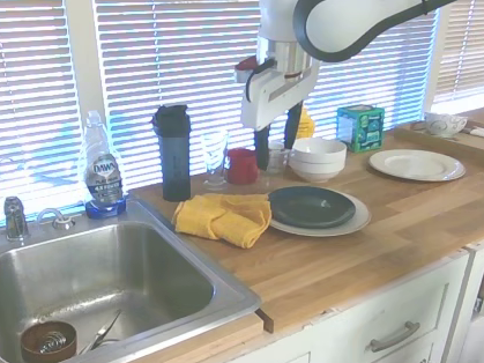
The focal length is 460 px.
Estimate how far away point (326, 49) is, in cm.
57.3
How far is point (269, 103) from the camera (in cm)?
71.6
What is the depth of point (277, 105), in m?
0.740
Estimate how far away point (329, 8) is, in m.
0.545
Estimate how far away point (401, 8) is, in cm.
52.7
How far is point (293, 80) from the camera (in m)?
0.756
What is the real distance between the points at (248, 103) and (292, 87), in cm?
10.5
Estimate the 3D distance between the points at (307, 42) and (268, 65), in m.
0.118
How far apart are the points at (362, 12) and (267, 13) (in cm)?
17.0
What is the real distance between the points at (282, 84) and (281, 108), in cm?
3.9
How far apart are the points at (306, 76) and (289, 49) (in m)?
0.113
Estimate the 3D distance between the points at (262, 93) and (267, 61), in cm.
5.1
